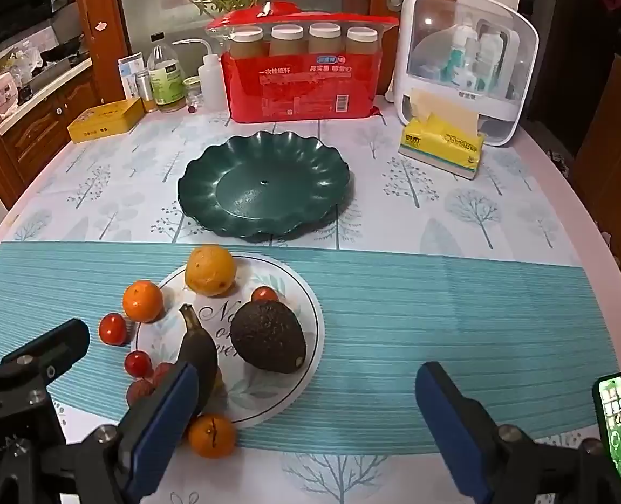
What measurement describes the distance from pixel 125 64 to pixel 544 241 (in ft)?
3.170

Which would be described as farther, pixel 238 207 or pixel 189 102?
pixel 189 102

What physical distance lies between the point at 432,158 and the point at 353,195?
16.8 centimetres

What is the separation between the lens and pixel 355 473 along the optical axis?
0.750 feet

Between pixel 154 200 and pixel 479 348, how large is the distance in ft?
1.578

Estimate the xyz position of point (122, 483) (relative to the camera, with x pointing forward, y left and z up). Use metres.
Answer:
(0.056, 0.047, -0.056)

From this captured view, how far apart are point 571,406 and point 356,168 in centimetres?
44.7

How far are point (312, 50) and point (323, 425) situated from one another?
0.567 m

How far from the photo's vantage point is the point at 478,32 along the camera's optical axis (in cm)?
49.4

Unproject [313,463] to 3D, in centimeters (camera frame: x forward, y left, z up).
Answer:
(23.5, -0.3, -17.7)

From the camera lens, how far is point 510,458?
6.1 centimetres

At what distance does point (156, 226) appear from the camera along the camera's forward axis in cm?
42.2

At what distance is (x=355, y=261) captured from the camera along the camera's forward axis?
14.98 inches

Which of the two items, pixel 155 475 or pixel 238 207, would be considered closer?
pixel 155 475

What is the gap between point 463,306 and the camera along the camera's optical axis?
1.109 ft

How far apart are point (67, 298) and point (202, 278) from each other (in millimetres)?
209

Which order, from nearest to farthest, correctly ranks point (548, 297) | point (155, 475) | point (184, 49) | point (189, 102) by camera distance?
1. point (155, 475)
2. point (548, 297)
3. point (184, 49)
4. point (189, 102)

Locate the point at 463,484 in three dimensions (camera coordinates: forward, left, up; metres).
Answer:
(0.067, -0.043, -0.063)

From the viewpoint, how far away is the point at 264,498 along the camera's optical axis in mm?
213

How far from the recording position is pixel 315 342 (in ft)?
1.027

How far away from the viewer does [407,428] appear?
25.3cm

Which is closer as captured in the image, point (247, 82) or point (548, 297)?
point (548, 297)

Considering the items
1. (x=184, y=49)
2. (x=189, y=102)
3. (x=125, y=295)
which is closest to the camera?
(x=125, y=295)
